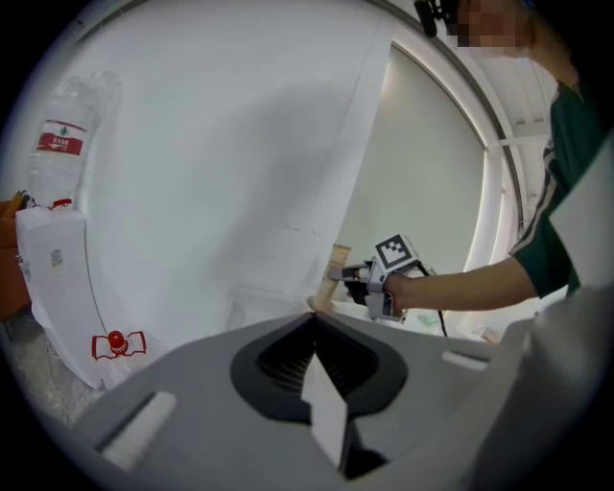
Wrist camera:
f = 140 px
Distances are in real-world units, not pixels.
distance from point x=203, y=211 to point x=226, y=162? 14.0 cm
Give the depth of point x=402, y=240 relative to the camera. 24.0 cm
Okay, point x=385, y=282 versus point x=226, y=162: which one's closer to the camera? point x=385, y=282
